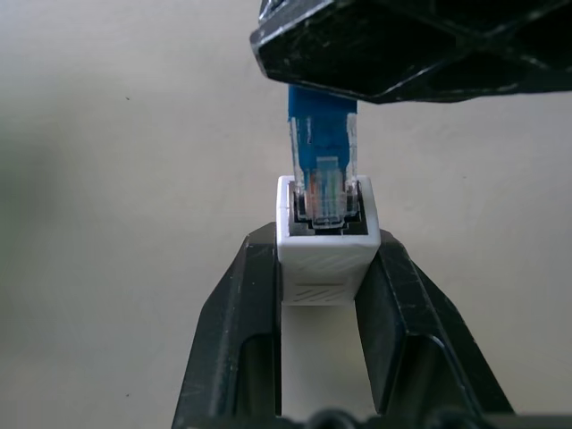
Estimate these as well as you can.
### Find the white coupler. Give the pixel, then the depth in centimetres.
(323, 255), 7.4 centimetres

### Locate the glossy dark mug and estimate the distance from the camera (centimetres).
I can't find the glossy dark mug in this picture.

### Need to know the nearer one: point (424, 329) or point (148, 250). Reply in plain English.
Point (424, 329), it seems.

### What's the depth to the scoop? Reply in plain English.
I can't find the scoop in this picture.

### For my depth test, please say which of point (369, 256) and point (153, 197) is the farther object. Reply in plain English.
I think point (153, 197).

